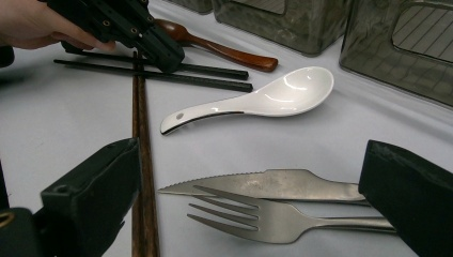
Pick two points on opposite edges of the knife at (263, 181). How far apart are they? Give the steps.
Real size: about 1.6 cm
Endpoints: (263, 197), (264, 171)
Size in pixels = sqrt((264 - 263)^2 + (197 - 171)^2) = 26 px
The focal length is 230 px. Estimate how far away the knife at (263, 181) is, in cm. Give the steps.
Distance from the camera = focal length * real size / size in pixels = 230 * 1.6 / 26 = 14.2 cm
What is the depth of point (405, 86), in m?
0.169
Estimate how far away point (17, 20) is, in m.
0.209
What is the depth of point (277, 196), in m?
0.136
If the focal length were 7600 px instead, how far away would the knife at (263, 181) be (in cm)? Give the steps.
Distance from the camera = focal length * real size / size in pixels = 7600 * 1.6 / 26 = 467.7 cm
